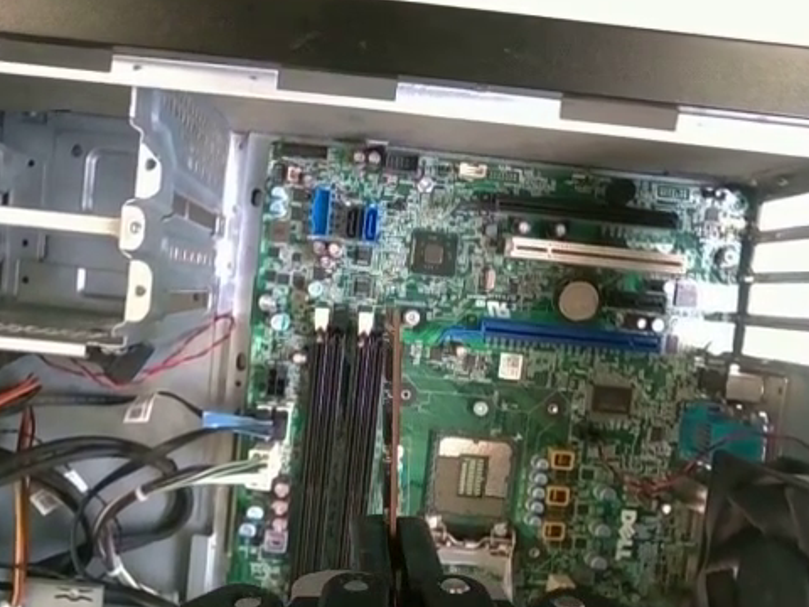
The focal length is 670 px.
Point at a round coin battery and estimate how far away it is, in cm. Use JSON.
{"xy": [578, 297], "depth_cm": 33.1}
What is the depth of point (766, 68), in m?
0.17
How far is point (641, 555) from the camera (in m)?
0.35
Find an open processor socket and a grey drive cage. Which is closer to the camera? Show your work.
Open processor socket: at (477, 469), depth ~ 34.3 cm
Grey drive cage: at (5, 209), depth ~ 19.5 cm
Depths: 19.5 < 34.3
Answer: grey drive cage
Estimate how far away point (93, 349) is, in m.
0.21
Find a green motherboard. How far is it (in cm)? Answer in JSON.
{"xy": [509, 368], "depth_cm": 33.9}
